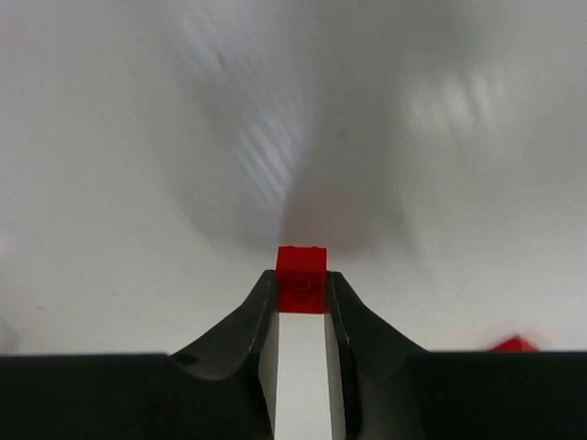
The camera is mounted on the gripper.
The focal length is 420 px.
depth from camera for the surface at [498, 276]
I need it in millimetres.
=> About 153 mm
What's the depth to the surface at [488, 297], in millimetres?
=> About 160 mm
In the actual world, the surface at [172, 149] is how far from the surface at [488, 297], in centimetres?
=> About 13.1 cm
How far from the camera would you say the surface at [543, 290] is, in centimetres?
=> About 15.3 cm
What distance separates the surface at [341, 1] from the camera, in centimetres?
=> About 11.0 cm
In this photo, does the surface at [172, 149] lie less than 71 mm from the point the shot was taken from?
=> No
